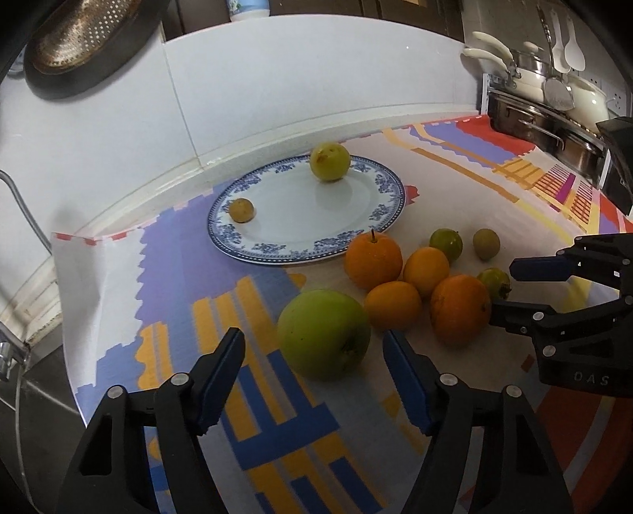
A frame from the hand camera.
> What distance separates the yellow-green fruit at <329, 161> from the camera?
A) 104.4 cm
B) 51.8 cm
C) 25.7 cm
C) 25.7 cm
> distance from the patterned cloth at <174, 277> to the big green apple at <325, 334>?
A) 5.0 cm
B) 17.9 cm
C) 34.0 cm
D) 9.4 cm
B) 17.9 cm
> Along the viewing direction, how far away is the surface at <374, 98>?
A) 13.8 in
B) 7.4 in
A) 13.8 in
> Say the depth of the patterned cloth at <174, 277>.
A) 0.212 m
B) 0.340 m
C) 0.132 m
A) 0.212 m
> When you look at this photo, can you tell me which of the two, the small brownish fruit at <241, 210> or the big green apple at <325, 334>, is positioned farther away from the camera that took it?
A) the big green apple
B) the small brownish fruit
B) the small brownish fruit
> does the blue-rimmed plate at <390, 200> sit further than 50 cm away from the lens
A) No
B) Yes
A) No
